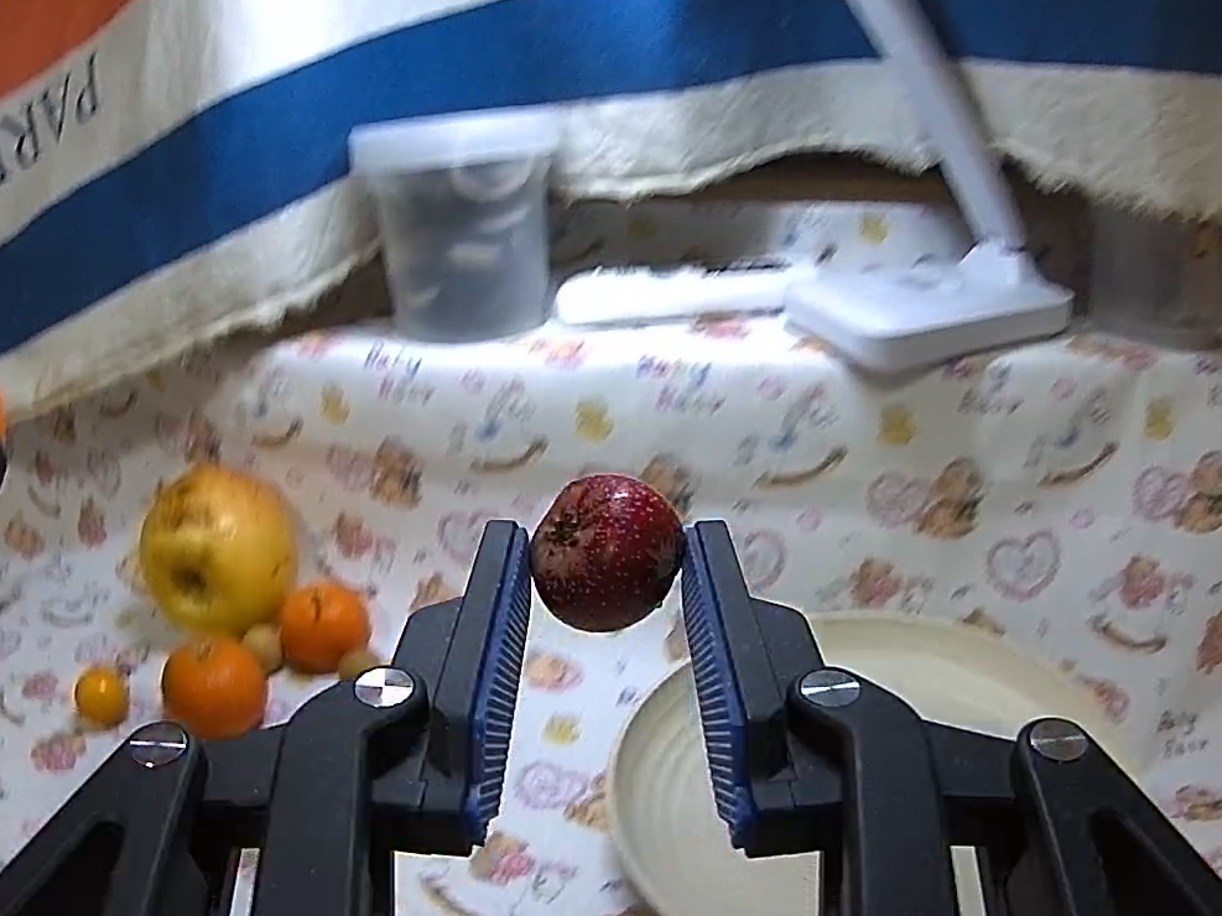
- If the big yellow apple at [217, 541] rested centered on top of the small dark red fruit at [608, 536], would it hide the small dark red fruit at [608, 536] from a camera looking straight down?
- Yes
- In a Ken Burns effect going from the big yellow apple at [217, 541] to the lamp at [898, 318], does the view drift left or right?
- Right
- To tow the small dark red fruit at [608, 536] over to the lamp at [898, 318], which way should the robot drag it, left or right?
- Right
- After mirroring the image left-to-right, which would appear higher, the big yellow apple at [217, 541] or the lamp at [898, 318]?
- The lamp
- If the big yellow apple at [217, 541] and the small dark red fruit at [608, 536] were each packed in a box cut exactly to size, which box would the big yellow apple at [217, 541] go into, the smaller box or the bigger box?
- The bigger box
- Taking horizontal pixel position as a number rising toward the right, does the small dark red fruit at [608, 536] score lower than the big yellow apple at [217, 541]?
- No
